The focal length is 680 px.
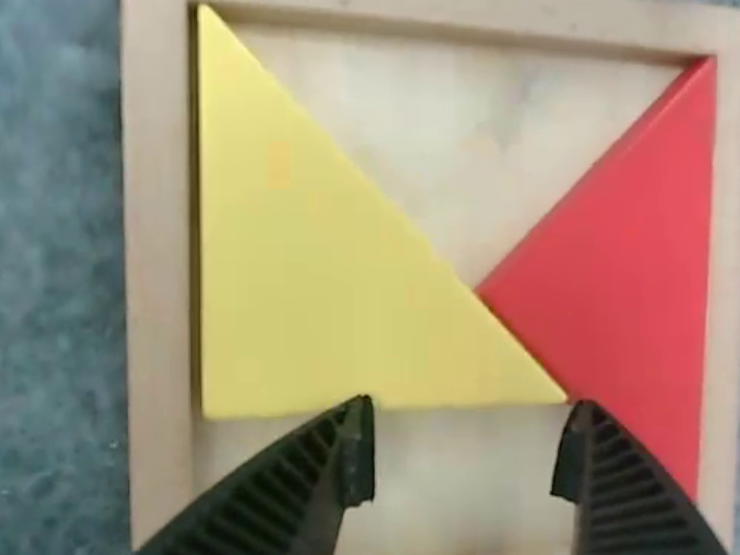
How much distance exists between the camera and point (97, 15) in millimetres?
125

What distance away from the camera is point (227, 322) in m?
0.124

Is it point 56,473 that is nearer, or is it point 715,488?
point 56,473

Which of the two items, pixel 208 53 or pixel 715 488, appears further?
pixel 715 488

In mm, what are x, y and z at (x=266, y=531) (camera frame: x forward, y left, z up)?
(93, 14, -35)

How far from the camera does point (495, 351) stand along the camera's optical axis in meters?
0.132

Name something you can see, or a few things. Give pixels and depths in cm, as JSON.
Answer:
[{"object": "tray wall", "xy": [158, 250], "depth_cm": 12.2}]

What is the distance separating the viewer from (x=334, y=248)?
0.126m

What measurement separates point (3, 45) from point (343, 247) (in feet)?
0.218

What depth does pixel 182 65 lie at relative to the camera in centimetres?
12.3

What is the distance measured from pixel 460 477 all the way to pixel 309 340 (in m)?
0.043

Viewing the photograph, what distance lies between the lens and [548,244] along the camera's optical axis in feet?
0.446

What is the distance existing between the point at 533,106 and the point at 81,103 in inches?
3.34

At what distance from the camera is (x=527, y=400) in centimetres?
13.3

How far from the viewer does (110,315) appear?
12.5cm

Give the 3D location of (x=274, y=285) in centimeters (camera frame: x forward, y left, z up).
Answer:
(12.5, 1.7, -0.1)
